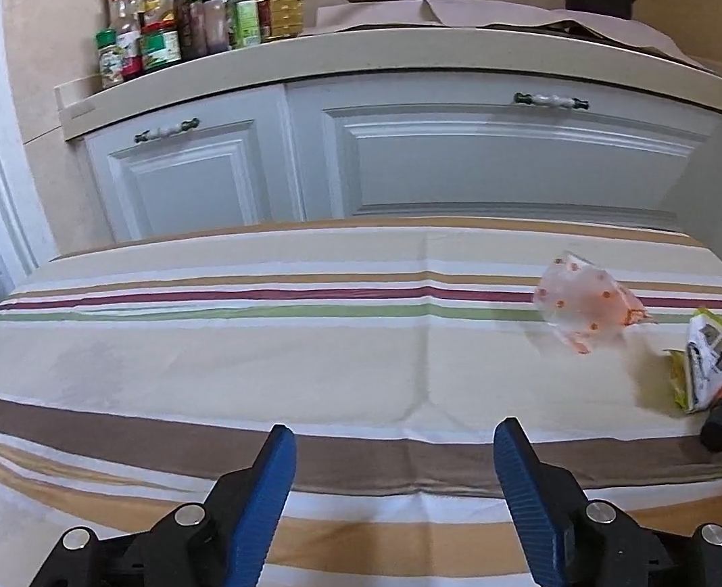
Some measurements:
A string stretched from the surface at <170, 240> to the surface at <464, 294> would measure 293 mm.
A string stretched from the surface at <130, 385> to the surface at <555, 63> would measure 624 mm.
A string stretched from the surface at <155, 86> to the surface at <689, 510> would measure 748 mm.
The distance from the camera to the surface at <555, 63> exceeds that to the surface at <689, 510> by 365 mm.
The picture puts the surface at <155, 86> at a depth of 531 mm.
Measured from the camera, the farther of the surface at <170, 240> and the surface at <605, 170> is the surface at <605, 170>.
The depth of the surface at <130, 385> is 220 mm.
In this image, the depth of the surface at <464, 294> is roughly 264 mm.
